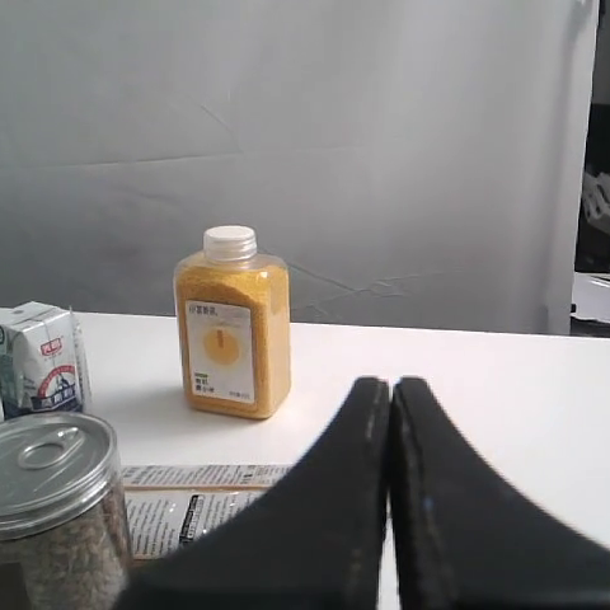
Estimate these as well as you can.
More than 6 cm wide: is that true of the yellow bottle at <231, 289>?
yes

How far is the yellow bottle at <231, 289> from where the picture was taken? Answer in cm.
It's roughly 49.9 cm from the lens.

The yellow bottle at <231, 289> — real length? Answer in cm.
16.0 cm end to end.

